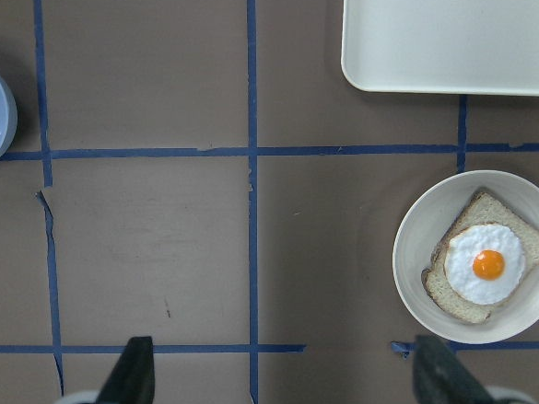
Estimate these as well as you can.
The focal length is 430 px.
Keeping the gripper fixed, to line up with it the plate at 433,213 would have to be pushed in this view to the left.
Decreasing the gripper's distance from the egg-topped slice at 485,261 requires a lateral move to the right.
